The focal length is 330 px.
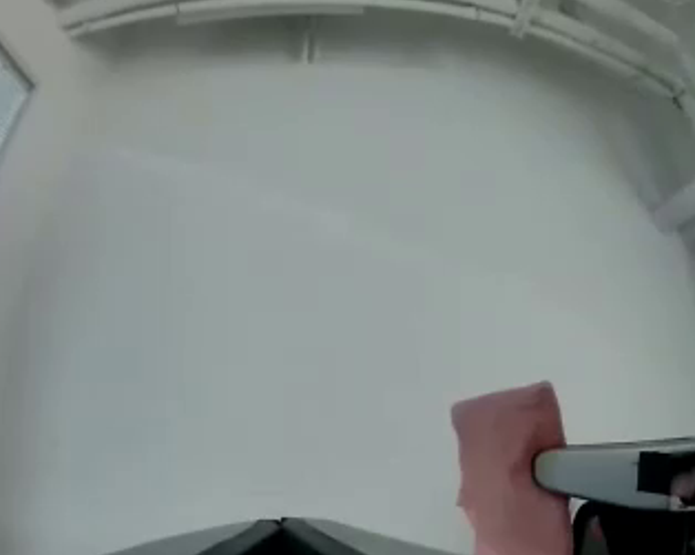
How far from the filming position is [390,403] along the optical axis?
91.9 centimetres

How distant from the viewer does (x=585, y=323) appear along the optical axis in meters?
1.07

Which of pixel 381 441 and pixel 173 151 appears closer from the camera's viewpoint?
pixel 381 441

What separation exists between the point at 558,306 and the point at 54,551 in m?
1.95

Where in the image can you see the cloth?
[512, 472]

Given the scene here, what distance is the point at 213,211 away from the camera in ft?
3.67

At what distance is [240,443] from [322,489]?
27.4 centimetres

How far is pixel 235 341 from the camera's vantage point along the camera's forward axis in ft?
3.13

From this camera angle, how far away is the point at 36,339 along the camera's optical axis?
0.89m

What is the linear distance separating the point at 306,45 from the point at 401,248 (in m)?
1.15

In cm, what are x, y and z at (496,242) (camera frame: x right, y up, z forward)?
(50.9, 13.0, 114.6)

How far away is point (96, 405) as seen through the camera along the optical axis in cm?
83.4

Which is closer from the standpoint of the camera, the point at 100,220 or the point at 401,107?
the point at 100,220

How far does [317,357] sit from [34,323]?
3.534 feet

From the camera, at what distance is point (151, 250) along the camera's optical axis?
41.31 inches

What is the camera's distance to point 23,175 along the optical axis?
0.97 metres

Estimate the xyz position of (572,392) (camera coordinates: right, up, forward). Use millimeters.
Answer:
(741, -335, 971)
